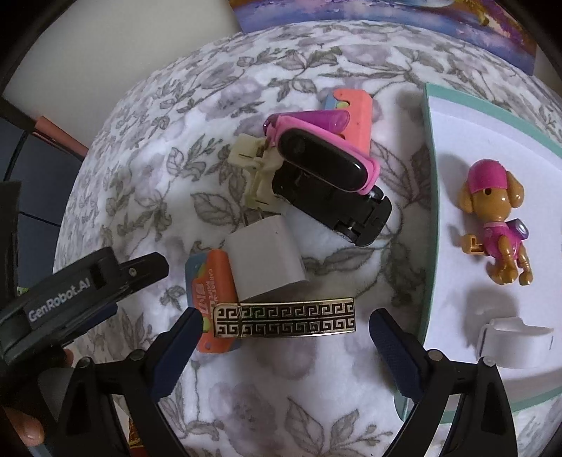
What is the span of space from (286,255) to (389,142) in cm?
11.5

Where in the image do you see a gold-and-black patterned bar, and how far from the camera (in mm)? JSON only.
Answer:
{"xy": [286, 318], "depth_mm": 110}

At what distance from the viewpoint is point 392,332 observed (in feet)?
0.273

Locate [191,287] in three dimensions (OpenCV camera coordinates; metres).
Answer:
(-0.064, 0.027, 0.138)

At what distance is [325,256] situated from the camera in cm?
13.4

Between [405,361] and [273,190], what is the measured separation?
4.48 inches

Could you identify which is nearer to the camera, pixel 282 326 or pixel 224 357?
pixel 282 326

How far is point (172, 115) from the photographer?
0.774 ft

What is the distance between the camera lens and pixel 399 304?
0.114m

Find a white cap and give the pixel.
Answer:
[513,341]

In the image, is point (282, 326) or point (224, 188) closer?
point (282, 326)

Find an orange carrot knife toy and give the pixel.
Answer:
(214, 302)

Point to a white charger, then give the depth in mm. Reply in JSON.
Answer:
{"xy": [263, 264], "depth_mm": 118}

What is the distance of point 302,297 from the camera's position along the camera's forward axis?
13.3 cm

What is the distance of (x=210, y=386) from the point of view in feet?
0.450

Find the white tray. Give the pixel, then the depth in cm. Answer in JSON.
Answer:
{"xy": [448, 246], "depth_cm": 10.8}

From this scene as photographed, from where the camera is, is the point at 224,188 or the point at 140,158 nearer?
the point at 224,188

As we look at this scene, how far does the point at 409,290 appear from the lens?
0.114m

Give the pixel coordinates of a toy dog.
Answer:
[495, 225]

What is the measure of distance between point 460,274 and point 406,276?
0.038 m

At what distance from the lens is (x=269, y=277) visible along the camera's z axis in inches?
4.53

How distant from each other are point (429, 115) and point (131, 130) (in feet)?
1.453

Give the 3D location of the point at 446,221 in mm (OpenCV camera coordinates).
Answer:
(105, -17, 110)
